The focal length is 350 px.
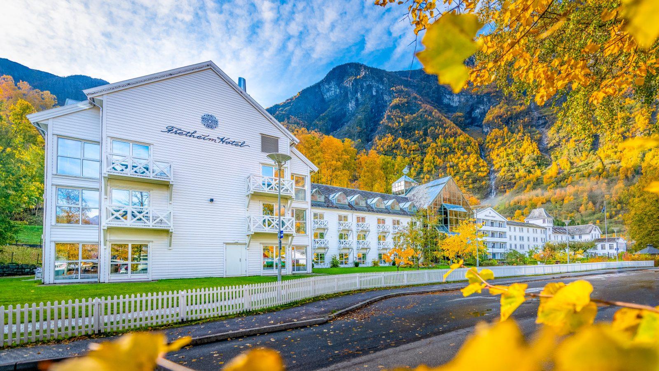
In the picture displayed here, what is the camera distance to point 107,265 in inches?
701

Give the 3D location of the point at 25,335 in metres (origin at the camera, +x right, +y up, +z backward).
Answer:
(-6.99, -3.44, -7.98)

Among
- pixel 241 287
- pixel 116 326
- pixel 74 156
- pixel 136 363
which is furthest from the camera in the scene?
pixel 74 156

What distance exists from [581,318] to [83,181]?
73.7 feet

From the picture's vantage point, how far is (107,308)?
12.0m

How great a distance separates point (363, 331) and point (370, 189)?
52.0 metres

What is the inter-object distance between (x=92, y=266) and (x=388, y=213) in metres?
32.7

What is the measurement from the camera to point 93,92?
18.4m

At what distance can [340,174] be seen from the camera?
55594 millimetres

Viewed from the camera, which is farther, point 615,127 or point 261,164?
point 261,164

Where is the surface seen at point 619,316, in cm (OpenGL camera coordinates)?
(56, -25, -67)

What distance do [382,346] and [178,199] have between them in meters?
16.7

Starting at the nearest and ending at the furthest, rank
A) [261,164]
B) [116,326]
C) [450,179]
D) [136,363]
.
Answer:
1. [136,363]
2. [116,326]
3. [261,164]
4. [450,179]

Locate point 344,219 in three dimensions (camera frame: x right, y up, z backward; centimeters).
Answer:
(178, -387, -3997)

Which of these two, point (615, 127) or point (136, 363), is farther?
point (615, 127)

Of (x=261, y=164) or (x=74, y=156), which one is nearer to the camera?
(x=74, y=156)

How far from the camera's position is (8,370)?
245 inches

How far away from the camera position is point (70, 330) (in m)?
8.75

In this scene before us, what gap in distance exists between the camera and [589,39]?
490 cm

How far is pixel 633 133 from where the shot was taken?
21297 mm

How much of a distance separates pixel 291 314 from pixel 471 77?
10.5m

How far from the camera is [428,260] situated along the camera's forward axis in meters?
30.4

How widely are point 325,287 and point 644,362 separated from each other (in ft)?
55.6
